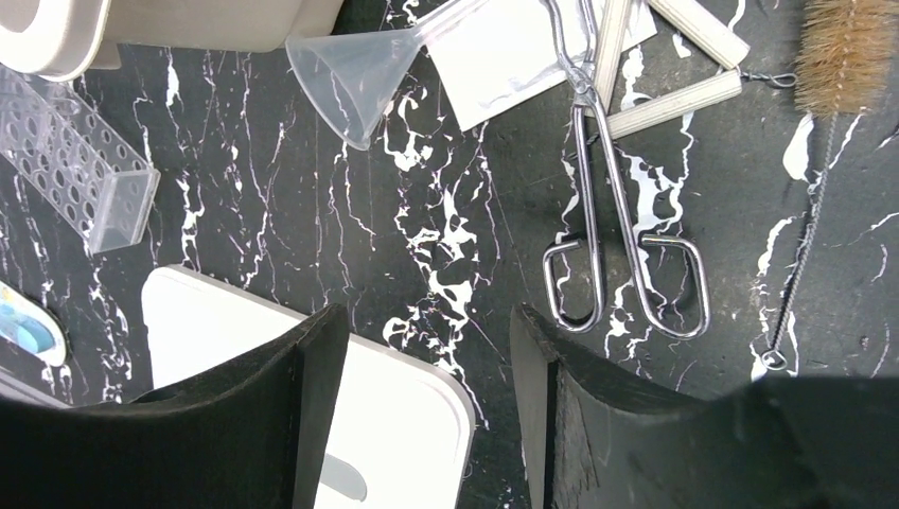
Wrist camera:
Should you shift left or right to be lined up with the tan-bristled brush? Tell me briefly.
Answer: The tan-bristled brush? right.
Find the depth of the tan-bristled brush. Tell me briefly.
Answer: Depth: 0.156 m.
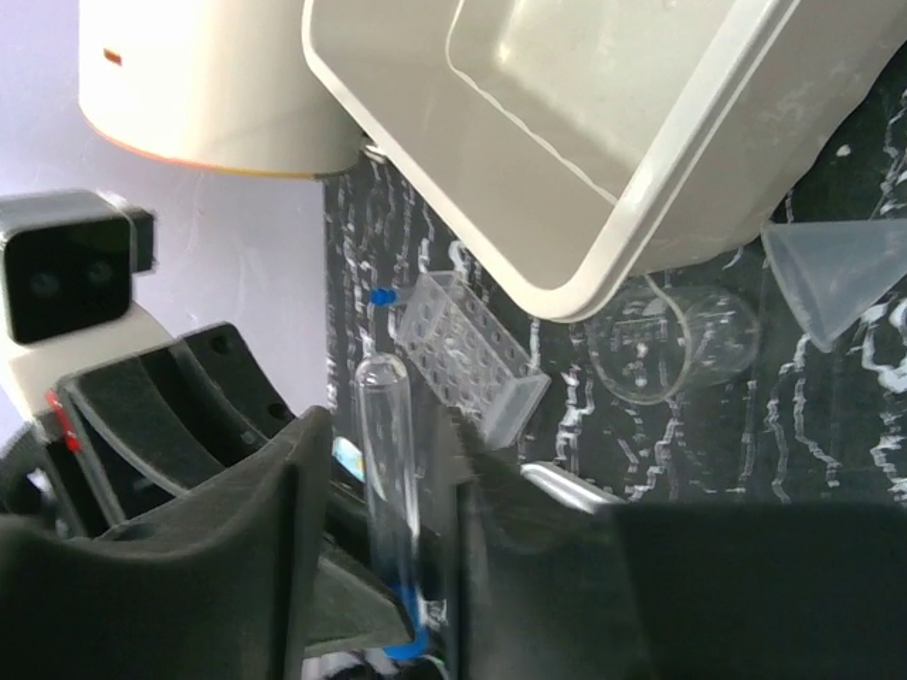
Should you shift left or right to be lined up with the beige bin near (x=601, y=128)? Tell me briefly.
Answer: The beige bin near (x=601, y=128)? right.
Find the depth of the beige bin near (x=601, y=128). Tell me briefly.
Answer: Depth: 0.376 m.
